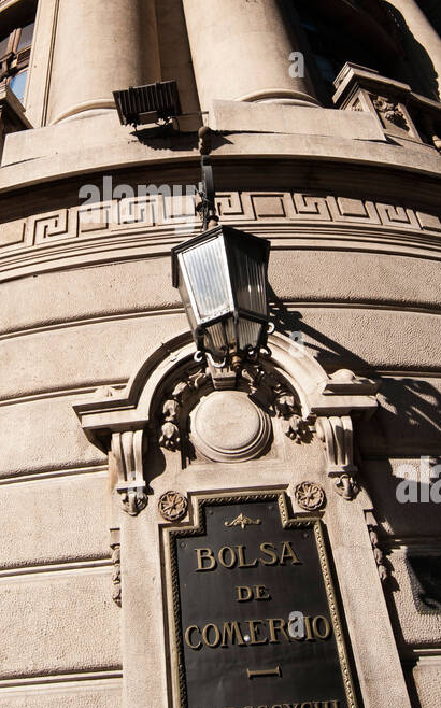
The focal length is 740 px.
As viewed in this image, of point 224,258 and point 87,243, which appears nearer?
point 224,258

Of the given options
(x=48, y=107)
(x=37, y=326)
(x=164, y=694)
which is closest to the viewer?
(x=164, y=694)

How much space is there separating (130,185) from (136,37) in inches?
123

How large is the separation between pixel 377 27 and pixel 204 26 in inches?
188

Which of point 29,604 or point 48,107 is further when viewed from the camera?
point 48,107

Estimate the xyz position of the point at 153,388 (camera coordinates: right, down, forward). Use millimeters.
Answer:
(-464, 228, 5102)

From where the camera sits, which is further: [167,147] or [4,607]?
[167,147]

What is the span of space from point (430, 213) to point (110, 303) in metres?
3.19

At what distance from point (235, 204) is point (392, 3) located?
1025cm

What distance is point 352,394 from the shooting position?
5.10m

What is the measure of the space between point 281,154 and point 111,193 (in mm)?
1536

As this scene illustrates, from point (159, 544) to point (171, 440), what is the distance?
26.0 inches

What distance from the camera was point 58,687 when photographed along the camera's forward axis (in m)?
4.61

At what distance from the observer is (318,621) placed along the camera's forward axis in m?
4.59

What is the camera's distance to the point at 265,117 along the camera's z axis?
7006 mm

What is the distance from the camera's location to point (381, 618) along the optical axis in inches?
183

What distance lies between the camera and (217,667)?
4.44 meters

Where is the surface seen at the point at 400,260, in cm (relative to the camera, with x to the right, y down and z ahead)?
(153, -81, 650)

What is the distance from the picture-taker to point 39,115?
8645 mm

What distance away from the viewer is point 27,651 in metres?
4.69

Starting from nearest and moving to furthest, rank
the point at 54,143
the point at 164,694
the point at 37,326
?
1. the point at 164,694
2. the point at 37,326
3. the point at 54,143

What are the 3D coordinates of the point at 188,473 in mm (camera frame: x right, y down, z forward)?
(-217, 761, 4960)

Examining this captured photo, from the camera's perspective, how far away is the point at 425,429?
217 inches
